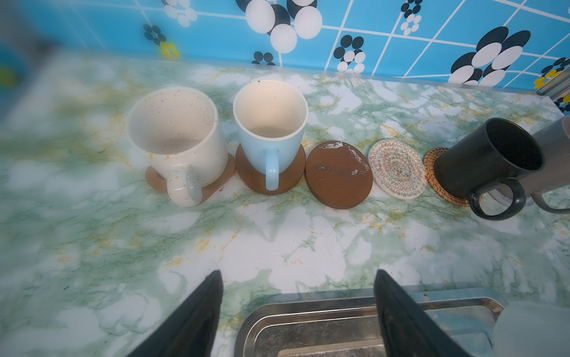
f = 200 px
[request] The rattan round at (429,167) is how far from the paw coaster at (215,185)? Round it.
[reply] 36 cm.
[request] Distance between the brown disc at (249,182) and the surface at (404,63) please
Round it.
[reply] 45 cm.
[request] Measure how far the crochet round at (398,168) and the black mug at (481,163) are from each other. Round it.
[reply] 10 cm.
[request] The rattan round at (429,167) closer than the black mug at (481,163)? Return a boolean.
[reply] False
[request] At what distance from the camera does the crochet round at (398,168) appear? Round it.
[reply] 34 cm.
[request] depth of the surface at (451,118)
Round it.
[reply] 43 cm.
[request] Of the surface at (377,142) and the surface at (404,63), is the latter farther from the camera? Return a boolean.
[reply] True
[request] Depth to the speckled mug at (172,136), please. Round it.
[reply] 28 cm.
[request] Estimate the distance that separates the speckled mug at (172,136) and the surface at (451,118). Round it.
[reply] 53 cm.
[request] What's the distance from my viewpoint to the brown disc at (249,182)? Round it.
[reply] 29 cm.
